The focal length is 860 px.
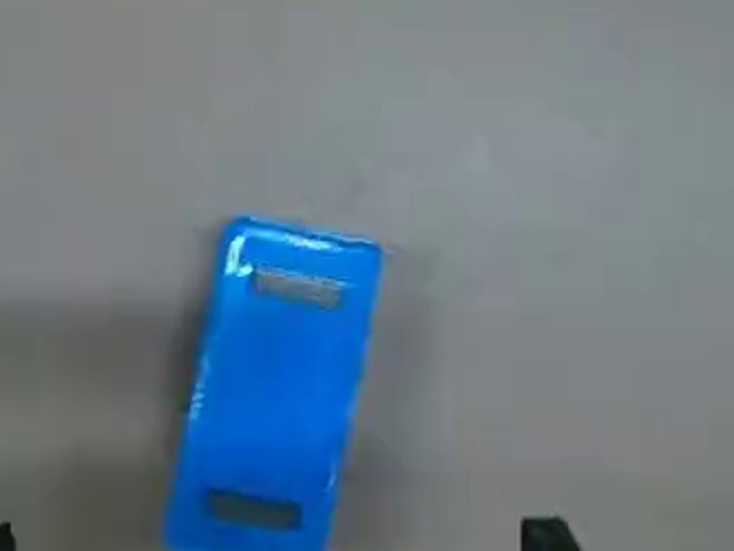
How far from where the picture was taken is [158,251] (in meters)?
0.30

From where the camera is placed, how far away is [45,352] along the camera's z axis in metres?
0.30

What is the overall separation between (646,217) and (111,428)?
205 millimetres

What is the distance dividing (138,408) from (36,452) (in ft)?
0.13

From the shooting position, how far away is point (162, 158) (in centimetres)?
29.9

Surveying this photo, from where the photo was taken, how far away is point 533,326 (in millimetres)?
311

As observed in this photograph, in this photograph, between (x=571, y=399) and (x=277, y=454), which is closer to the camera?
(x=277, y=454)

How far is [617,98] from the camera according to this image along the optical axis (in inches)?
12.17

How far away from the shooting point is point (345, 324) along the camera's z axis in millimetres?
271

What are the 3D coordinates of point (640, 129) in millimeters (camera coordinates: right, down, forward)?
(98, -53, 310)

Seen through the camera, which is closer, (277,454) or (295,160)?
(277,454)

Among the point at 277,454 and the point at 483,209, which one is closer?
the point at 277,454

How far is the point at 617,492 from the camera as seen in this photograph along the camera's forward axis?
316mm

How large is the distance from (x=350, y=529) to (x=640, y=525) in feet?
0.34

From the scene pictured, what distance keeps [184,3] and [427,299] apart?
5.37 inches

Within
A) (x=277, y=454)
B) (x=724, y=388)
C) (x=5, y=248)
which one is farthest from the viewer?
(x=724, y=388)

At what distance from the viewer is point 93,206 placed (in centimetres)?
29.8

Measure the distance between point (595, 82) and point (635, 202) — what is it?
4.5cm

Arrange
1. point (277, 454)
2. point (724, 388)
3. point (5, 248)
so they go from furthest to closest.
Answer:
point (724, 388), point (5, 248), point (277, 454)

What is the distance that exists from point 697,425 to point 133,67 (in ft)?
0.79

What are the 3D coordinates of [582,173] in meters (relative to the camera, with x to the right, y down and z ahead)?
(0.077, -0.037, 0.310)

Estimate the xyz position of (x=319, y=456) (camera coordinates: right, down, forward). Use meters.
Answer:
(-0.015, 0.057, 0.274)

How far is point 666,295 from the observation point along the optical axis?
1.029ft
